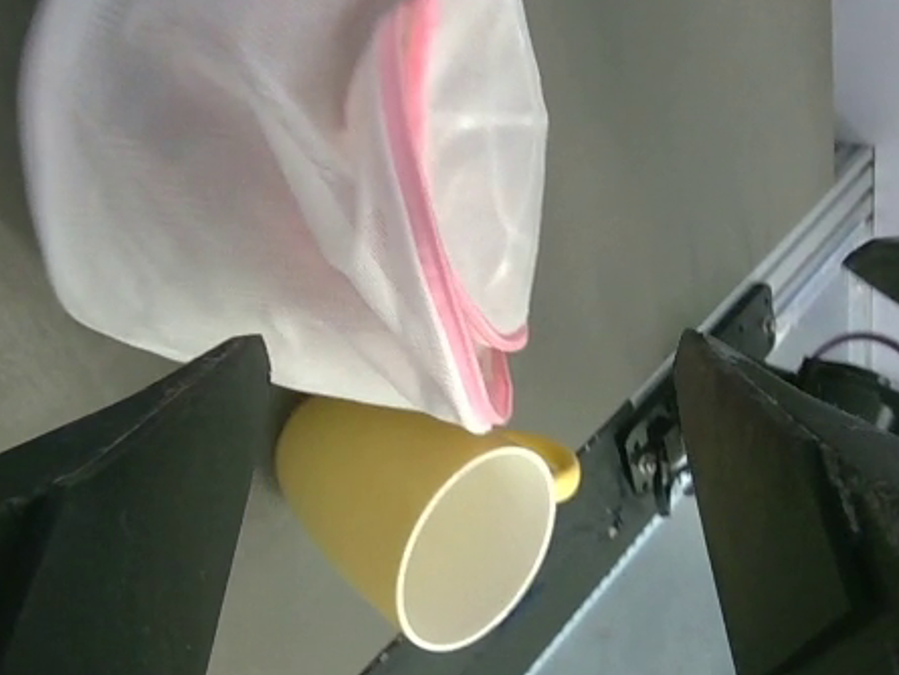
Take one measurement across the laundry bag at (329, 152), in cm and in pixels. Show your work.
Physical span ≈ 15.9 cm
Opposite edges: (24, 131), (542, 167)
Span in pixels = √((542 - 24)² + (167 - 131)²) = 519 px
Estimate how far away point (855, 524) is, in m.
0.08
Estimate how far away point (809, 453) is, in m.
0.09
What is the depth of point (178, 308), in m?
0.22
